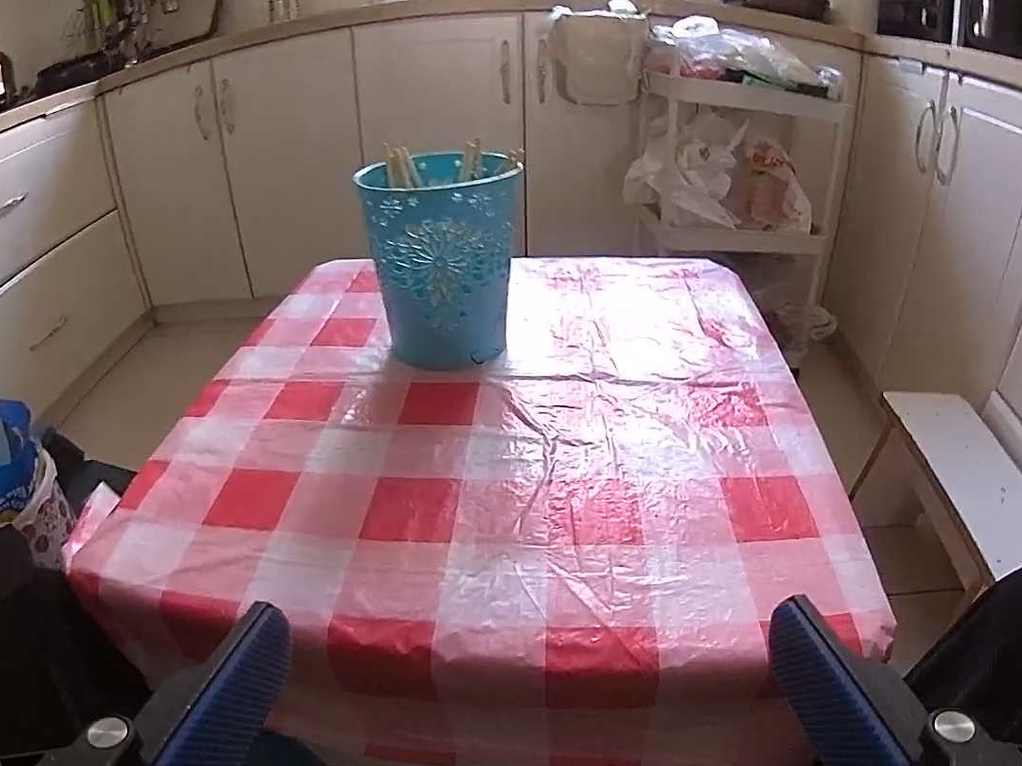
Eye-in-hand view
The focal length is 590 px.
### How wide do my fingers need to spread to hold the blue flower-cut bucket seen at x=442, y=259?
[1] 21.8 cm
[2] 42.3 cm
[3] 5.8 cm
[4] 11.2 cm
[4] 11.2 cm

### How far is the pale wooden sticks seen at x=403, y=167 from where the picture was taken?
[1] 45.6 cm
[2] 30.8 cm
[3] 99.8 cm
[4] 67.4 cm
[1] 45.6 cm

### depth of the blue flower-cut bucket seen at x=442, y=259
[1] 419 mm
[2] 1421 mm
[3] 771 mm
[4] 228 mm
[1] 419 mm

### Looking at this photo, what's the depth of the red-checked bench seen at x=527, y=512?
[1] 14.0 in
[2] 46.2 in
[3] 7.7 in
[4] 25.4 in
[1] 14.0 in

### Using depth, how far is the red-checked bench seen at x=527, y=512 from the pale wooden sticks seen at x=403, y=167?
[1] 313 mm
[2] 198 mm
[1] 313 mm

